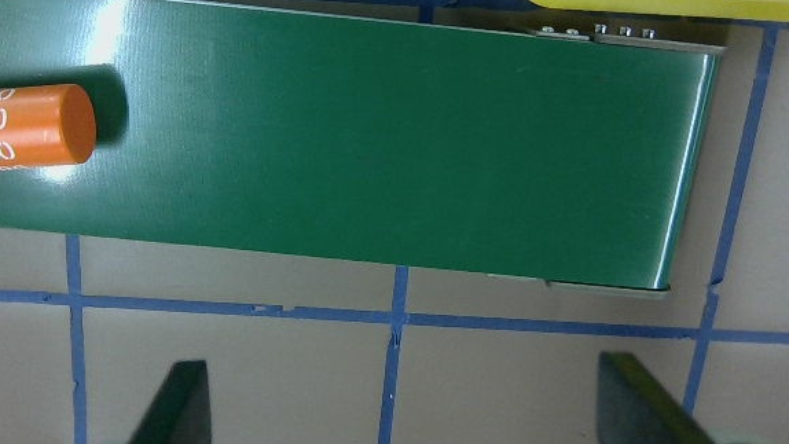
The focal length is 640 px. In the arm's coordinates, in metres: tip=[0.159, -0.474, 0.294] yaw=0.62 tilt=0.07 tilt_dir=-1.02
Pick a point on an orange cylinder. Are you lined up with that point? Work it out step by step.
Orange cylinder: at (11, 127)
Where the gripper would land: (374, 168)
Error right in the image ≈ -0.199 m
Error up in the image ≈ 0.035 m
Image right, in the arm's axes = (cos(yaw), sin(yaw)) = (cos(0.62), sin(0.62)) = (0.814, 0.581)
Image up, in the arm's axes = (-sin(yaw), cos(yaw)) = (-0.581, 0.814)
Move = error right × image right + error up × image up = -0.199 × (0.814, 0.581) + 0.035 × (-0.581, 0.814) = (-0.182, -0.087) m
Target = tip + move = (0.159, -0.474) + (-0.182, -0.087) = (-0.023, -0.561) m
Distance to move = √((-0.182)² + (-0.087)²) = 0.202 m
Lined up (within 0.02 m)? 0.202 ≥ 0.02, so no
